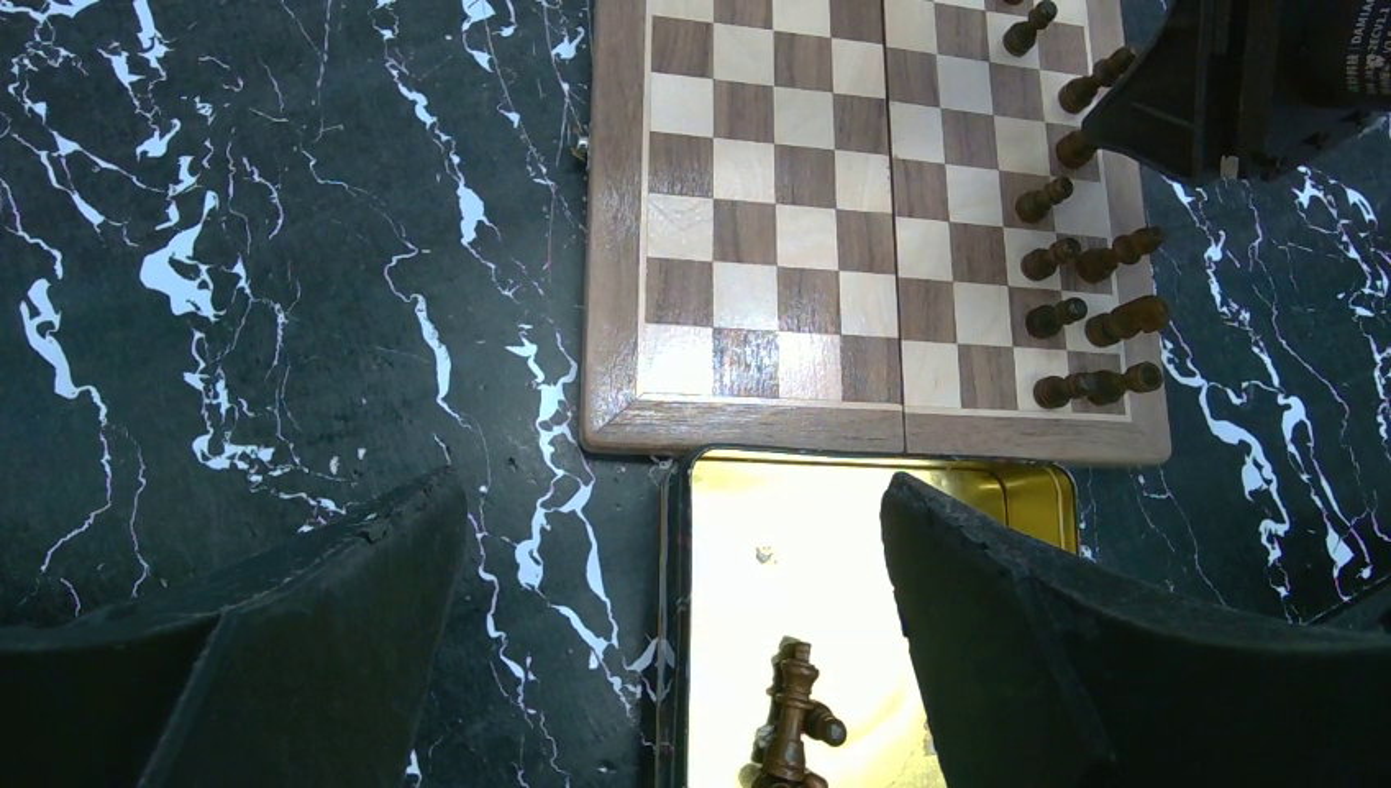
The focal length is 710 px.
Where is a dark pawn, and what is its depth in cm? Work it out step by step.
Position in the image: (1050, 258)
Endpoints: (1024, 274), (1075, 239)
Size in pixels = √((1075 − 1024)² + (274 − 239)²) = 62 px
Real size ≈ 2.8 cm
Distance from the camera = focal length × real size / size in pixels = 710 × 2.8 / 62 = 32.1 cm
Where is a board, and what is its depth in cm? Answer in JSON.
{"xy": [824, 132], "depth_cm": 34.0}
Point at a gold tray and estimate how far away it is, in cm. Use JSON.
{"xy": [789, 575], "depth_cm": 32.0}
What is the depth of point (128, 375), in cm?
28.9
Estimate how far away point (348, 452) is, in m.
0.299
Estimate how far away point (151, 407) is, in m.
0.289
